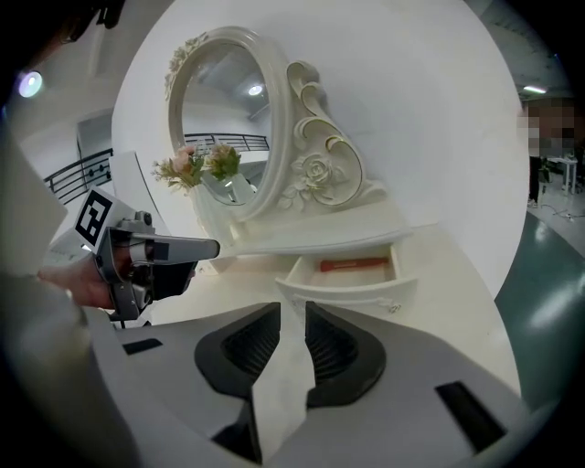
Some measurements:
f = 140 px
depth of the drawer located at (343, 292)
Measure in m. 0.132m
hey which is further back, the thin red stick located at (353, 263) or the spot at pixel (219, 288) the spot at pixel (219, 288)
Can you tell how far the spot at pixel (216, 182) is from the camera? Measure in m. 0.479m
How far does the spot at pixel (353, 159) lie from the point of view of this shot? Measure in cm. 22.5cm
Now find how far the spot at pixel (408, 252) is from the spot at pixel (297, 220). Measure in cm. 26.7cm
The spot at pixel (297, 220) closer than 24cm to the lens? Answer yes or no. no
